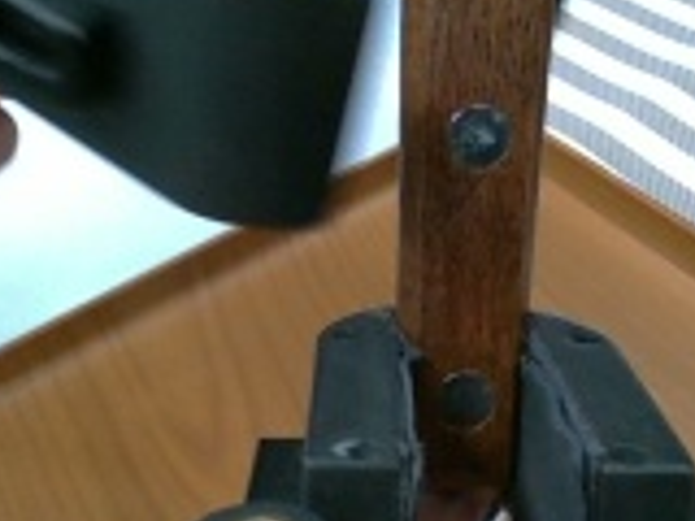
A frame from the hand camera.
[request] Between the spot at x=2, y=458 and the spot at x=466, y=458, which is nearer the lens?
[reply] The spot at x=466, y=458
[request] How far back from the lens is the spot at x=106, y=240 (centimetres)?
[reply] 34.5 centimeters
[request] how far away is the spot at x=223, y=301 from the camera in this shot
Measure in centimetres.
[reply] 29.8 centimeters
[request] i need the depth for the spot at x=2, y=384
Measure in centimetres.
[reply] 28.7 centimeters
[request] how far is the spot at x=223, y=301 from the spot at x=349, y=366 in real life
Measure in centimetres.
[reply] 21.9 centimeters
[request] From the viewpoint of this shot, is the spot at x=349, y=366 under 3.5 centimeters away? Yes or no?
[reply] No
